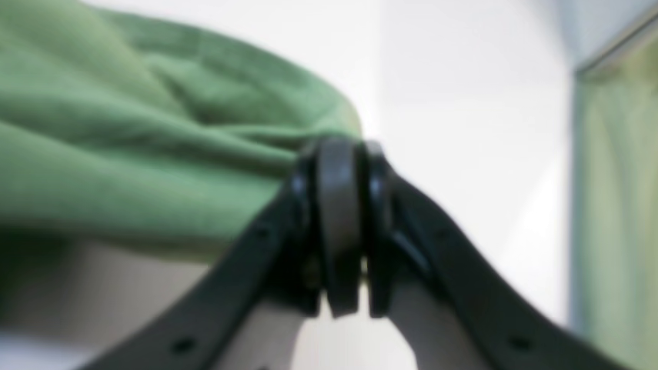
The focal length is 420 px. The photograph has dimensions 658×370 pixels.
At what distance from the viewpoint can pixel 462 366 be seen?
0.064m

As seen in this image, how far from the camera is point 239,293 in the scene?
0.070m

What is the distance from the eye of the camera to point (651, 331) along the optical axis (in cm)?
27.2

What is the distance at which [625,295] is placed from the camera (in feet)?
0.906

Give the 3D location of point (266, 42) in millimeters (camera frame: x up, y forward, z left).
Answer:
(94, 288, 41)

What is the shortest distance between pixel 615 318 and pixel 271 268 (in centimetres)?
29.0

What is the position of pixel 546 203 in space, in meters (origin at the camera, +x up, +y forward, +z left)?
(-0.013, 0.294, -0.157)

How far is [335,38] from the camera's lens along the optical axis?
0.995ft

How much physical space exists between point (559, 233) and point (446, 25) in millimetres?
182

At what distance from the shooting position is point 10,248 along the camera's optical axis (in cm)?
20.9

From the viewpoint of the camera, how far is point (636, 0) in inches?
11.91

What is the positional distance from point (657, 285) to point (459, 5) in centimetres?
26.3

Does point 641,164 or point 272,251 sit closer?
point 272,251

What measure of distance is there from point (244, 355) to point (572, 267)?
0.284 metres

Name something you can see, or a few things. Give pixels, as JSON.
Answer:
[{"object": "t-shirt", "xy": [56, 116]}]

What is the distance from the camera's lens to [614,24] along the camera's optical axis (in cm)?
31.7

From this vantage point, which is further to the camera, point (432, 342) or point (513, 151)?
point (513, 151)
